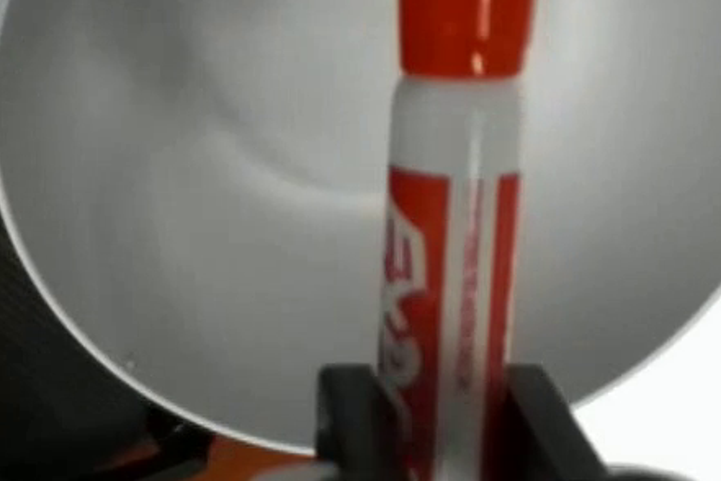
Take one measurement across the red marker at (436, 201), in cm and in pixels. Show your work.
Actual size ≈ 1.7 cm
Edge pixels: (387, 197), (520, 208)
Apparent size = √((520 − 387)² + (208 − 197)²) = 133 px
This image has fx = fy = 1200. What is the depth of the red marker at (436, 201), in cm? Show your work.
Depth = focal length × actual size / apparent size = 1200 × 1.7 / 133 = 15.3 cm
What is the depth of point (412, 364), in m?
0.155
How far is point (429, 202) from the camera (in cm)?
14.8
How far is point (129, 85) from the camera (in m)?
0.292
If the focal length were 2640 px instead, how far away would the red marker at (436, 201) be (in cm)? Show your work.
Depth = focal length × actual size / apparent size = 2640 × 1.7 / 133 = 33.7 cm
